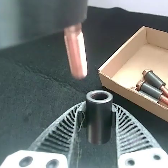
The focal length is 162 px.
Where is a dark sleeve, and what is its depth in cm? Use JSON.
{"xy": [99, 118], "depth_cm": 11.8}
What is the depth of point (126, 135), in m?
0.094
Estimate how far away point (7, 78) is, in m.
0.383
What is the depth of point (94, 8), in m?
0.527
